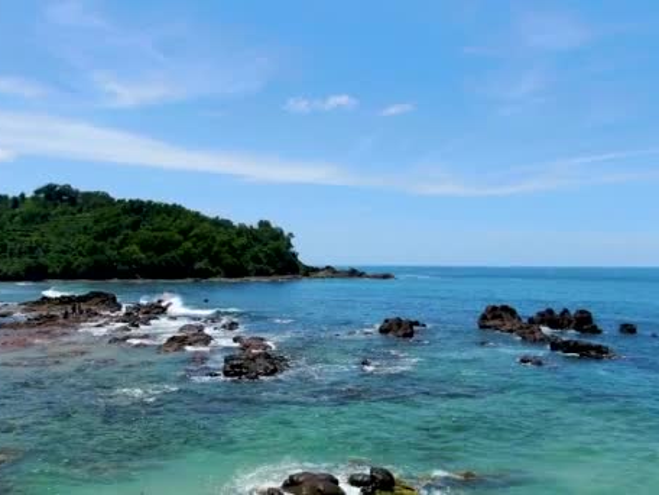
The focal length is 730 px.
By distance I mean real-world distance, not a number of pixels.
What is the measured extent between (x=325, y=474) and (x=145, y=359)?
26.7 m

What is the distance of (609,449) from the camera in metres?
26.8

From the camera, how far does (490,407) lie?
33.4 metres

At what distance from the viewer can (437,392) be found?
36.5m

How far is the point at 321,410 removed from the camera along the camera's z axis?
105ft

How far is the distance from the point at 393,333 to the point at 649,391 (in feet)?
85.8

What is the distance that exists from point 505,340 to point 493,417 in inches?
1125

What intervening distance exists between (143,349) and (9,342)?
10.8m

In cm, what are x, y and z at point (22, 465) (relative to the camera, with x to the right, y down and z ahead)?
(-1001, 709, 2369)

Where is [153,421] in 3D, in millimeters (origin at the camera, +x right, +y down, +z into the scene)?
(-7185, 7131, 29769)

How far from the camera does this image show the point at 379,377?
40.9 metres

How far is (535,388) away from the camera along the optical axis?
3816cm

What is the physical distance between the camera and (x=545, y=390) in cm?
3788

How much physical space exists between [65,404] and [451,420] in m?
17.1

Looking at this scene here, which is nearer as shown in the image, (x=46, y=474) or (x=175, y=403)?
(x=46, y=474)

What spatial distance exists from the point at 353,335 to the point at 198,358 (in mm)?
18989

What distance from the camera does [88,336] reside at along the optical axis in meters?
57.5

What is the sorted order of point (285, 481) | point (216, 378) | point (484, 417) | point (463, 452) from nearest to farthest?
point (285, 481), point (463, 452), point (484, 417), point (216, 378)

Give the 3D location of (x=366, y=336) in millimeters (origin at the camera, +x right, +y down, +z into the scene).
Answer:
(3119, 7536, 61706)

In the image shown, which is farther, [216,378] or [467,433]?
[216,378]

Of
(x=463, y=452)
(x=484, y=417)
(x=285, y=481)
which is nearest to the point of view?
(x=285, y=481)

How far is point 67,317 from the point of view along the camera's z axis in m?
69.8

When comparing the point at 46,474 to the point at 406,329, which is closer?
the point at 46,474
